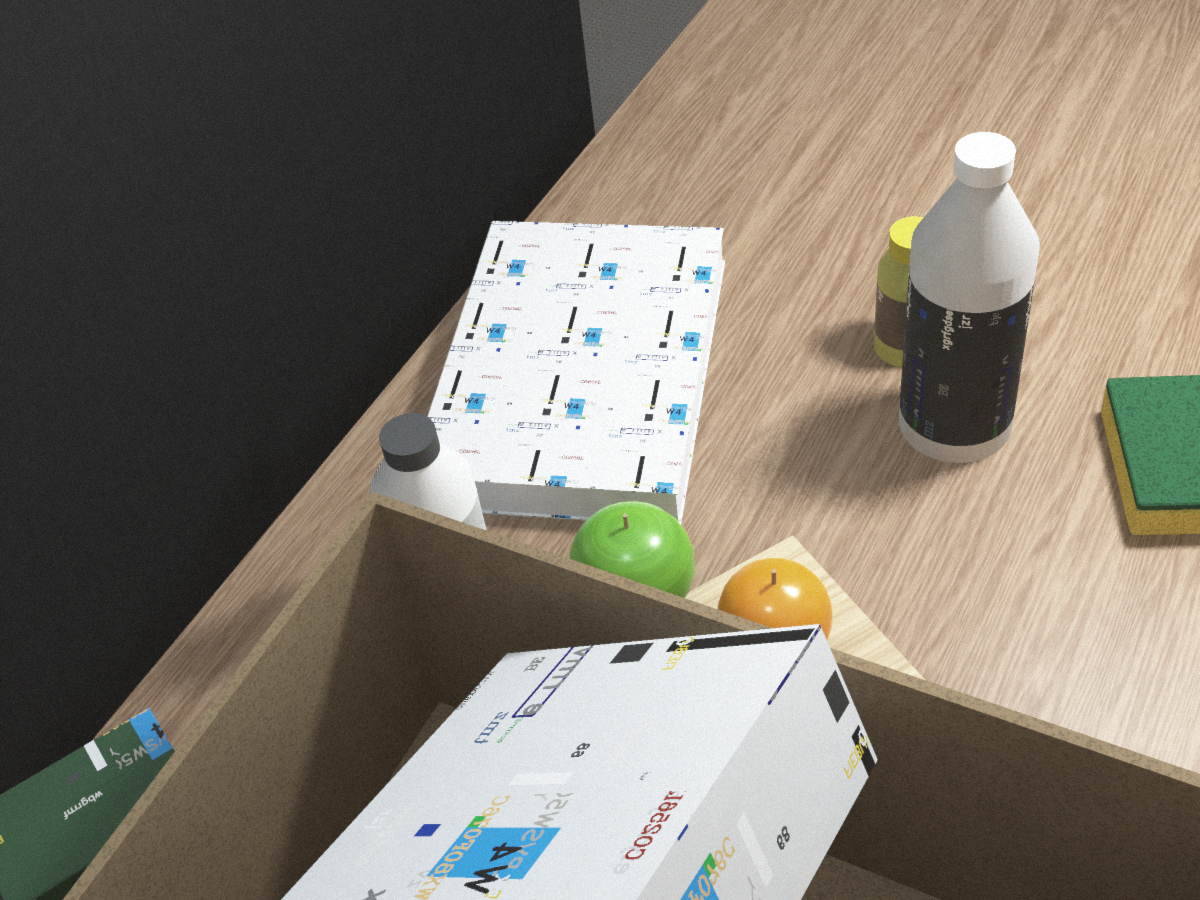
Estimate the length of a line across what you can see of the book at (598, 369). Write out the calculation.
Physical span ≈ 16.6 cm
Edges: (451, 345), (703, 387)
Apparent span = √((703 - 451)² + (387 - 345)²) = 255 px
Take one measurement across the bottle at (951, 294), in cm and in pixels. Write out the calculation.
Physical span ≈ 6.6 cm
Edges: (908, 288), (1030, 306)
Apparent span = √((1030 - 908)² + (306 - 288)²) = 123 px
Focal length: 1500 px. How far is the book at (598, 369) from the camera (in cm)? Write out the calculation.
Depth = focal length · physical span / apparent span = 1500 · 16.6 / 255 = 97.6 cm
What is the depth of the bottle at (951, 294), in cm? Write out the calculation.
Depth = focal length · physical span / apparent span = 1500 · 6.6 / 123 = 80.5 cm
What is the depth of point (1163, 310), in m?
0.967
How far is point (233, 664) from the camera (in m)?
0.850
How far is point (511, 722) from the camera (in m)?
0.605
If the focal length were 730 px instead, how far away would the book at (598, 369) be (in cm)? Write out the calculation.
Depth = focal length · physical span / apparent span = 730 · 16.6 / 255 = 47.5 cm
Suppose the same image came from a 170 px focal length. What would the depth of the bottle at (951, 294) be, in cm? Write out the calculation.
Depth = focal length · physical span / apparent span = 170 · 6.6 / 123 = 9.1 cm
